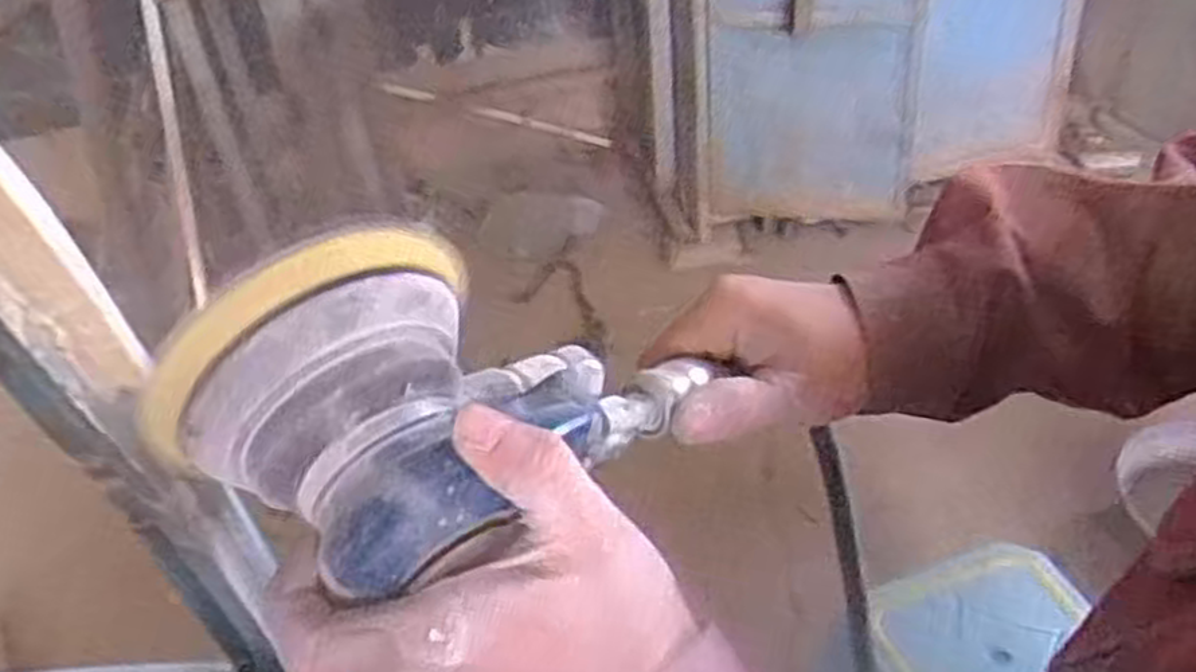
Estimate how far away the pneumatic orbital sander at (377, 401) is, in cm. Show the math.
Endpoints: (140, 430), (723, 372)
Real span ≈ 19.4 cm
Apparent span = √((723 − 140)² + (430 − 372)²) = 586 px
Focal length ≈ 1010 px
Depth = focal length × real span / apparent span = 1010 × 19.4 / 586 = 33.4 cm
